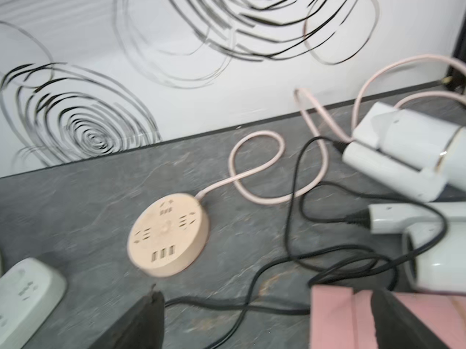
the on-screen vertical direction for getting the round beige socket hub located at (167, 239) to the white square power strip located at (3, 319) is down
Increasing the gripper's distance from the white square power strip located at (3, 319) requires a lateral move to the right.
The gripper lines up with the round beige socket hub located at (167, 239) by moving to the left.
